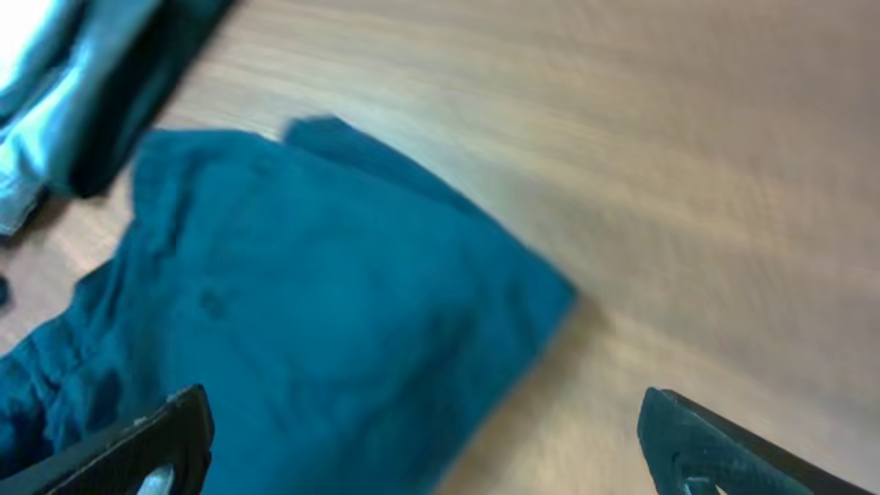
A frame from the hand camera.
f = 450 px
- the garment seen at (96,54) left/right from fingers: 27.6 centimetres left
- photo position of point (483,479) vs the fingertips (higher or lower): lower
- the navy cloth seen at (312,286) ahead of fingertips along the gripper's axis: 10.8 centimetres
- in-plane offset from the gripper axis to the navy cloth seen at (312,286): 5.7 centimetres left, 3.2 centimetres down
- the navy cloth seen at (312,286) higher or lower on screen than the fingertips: higher
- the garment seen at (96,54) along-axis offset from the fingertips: 31.5 centimetres
